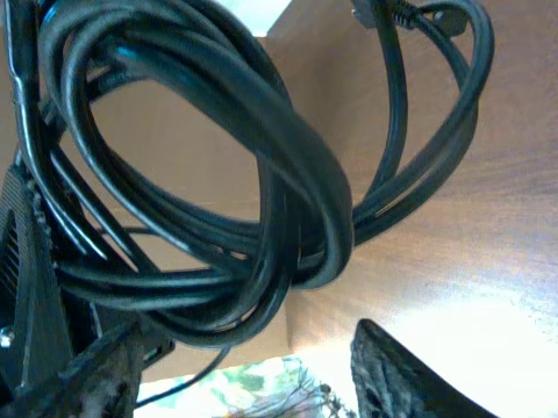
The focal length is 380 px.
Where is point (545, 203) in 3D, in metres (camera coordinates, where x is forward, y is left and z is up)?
(0.351, -0.233, 0.005)

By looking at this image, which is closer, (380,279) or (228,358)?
(380,279)

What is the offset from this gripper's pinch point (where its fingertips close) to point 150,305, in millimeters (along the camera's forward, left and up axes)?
(34, 36, 0)

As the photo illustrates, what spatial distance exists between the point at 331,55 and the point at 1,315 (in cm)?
63.5

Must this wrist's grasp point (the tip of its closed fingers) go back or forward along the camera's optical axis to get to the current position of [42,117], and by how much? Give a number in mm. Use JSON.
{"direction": "forward", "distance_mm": 25}

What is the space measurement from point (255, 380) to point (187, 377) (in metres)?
1.876

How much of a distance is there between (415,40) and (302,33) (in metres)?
0.331

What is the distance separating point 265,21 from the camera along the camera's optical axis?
85.8 cm

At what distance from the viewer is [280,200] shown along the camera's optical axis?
0.313 ft

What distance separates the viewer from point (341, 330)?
2.346 ft

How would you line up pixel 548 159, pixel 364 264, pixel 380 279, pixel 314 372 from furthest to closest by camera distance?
pixel 314 372
pixel 364 264
pixel 380 279
pixel 548 159

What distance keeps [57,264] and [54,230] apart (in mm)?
13

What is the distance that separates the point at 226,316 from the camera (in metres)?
0.121

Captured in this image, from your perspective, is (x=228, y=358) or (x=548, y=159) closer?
(x=548, y=159)

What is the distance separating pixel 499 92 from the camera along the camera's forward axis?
0.381 meters

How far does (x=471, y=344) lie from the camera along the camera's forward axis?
1.443 ft

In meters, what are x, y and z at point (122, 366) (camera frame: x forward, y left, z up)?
(0.079, 0.034, -0.034)

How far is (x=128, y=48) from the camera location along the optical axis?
0.084 m

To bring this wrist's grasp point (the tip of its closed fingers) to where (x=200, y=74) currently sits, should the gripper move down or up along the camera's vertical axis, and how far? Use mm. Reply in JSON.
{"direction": "up", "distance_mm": 63}

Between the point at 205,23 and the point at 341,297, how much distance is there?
666mm

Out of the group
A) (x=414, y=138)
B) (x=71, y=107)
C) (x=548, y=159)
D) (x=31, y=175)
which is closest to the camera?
(x=71, y=107)

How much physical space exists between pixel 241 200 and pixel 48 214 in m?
0.799

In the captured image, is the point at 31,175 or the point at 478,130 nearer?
the point at 31,175

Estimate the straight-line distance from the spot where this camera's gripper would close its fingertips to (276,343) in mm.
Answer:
925

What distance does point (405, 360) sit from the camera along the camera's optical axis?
2.89 inches

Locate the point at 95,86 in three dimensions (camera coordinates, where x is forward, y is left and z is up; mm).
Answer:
(104, 53, 35)

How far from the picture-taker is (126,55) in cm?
8.5
